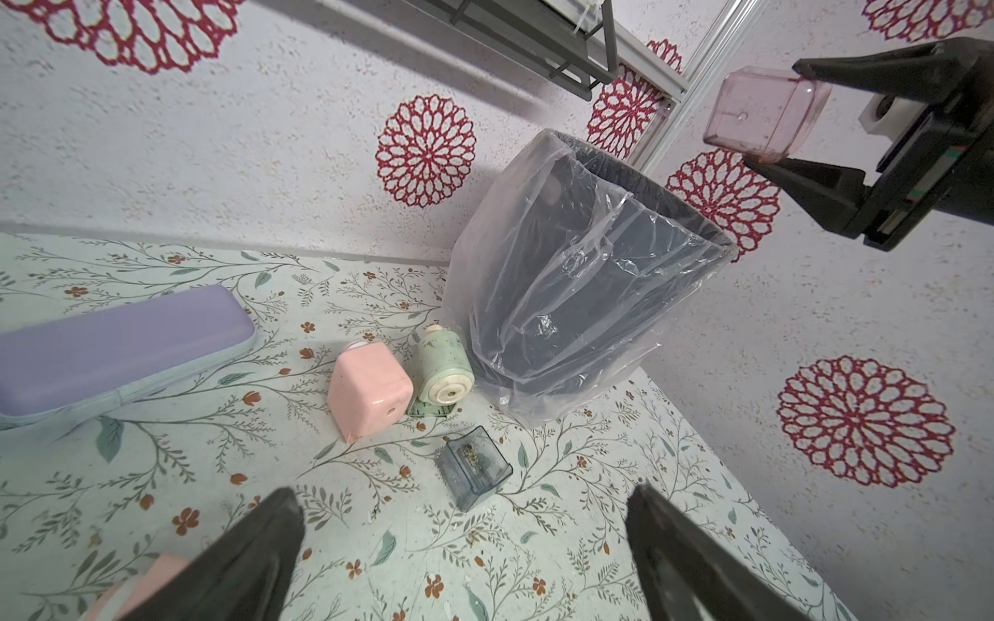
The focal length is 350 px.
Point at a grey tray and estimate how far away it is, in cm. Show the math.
Pixel: (473, 468)
Endpoints: (446, 484), (496, 448)
Span in the image = sqrt((496 - 446)^2 + (484 - 448)^2) = 62 px
Physical span ≈ 6.9 cm
Distance = focal length * physical span / span in the image = 350 * 6.9 / 62 = 39.0 cm
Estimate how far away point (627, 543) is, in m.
0.386
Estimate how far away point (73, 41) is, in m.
0.327
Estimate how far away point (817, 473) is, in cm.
52.8
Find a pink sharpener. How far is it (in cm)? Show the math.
Pixel: (369, 396)
Endpoints: (346, 347), (386, 427)
Span in the image = sqrt((386 - 346)^2 + (427 - 347)^2) = 89 px
Physical span ≈ 8.0 cm
Distance = focal length * physical span / span in the image = 350 * 8.0 / 89 = 31.5 cm
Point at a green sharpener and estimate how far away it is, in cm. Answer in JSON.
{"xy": [443, 370], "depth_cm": 34.8}
